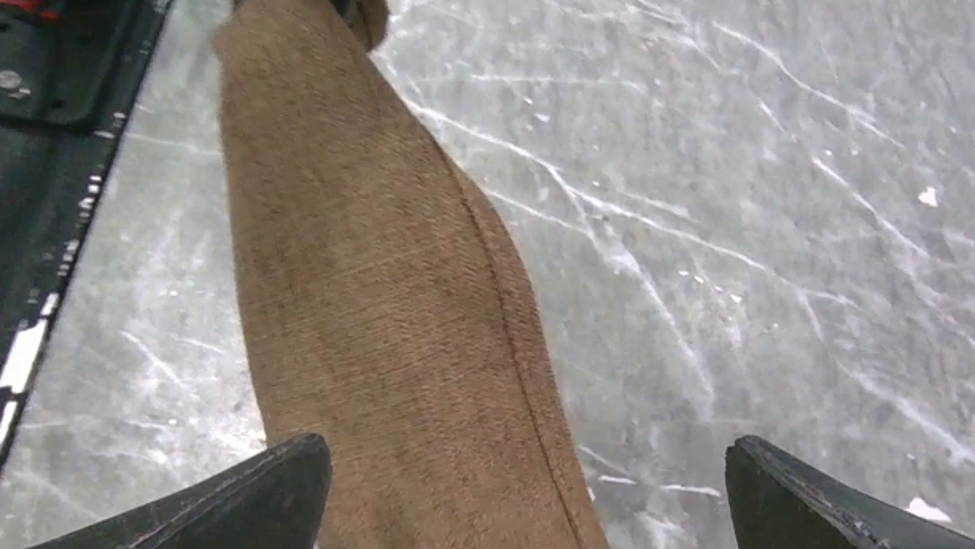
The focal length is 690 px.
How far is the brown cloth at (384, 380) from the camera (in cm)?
18.4
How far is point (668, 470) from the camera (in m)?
0.325
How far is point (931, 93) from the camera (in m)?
0.411
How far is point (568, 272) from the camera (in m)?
0.351
